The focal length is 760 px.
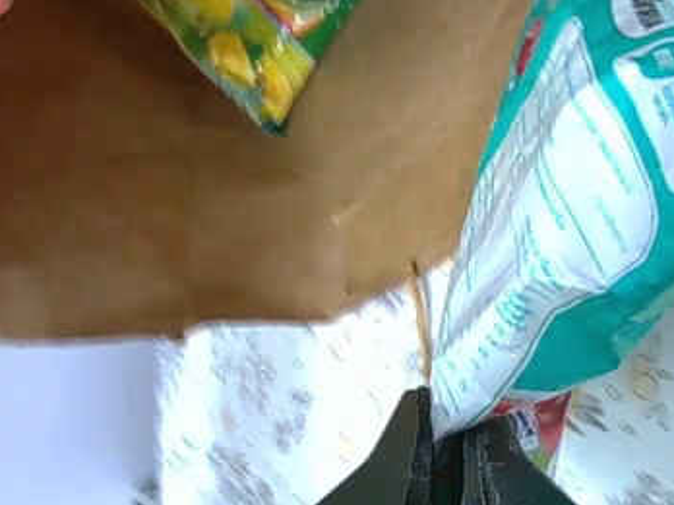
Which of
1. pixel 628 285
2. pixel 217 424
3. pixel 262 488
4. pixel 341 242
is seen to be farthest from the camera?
pixel 217 424

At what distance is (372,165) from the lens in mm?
329

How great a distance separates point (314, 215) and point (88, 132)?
0.407 feet

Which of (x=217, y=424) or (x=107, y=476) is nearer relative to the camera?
(x=217, y=424)

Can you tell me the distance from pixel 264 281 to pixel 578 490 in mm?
182

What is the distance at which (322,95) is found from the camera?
0.369 meters

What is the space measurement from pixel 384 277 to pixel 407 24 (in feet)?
0.337

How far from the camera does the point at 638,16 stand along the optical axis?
0.323 ft

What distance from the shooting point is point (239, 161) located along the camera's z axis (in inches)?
16.00

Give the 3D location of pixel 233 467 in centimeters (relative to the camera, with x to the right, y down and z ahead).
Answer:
(-6.1, 12.9, 46.0)

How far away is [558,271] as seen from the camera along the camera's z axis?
94mm

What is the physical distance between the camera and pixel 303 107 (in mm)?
383

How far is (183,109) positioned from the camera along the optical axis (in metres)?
0.430

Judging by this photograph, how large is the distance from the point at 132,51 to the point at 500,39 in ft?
0.779

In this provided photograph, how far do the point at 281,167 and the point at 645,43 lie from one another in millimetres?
302

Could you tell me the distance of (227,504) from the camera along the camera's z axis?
468 millimetres

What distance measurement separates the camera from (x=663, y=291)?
90 mm

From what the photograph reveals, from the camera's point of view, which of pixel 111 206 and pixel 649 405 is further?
pixel 111 206

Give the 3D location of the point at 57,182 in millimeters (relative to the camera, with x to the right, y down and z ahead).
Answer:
(-127, -31, 376)

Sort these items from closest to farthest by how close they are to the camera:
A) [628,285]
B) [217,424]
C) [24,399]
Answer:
[628,285] → [217,424] → [24,399]

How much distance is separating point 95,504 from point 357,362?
36.6 centimetres

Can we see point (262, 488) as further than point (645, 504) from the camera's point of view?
Yes

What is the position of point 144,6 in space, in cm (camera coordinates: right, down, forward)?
(-9.6, -12.5, 41.6)
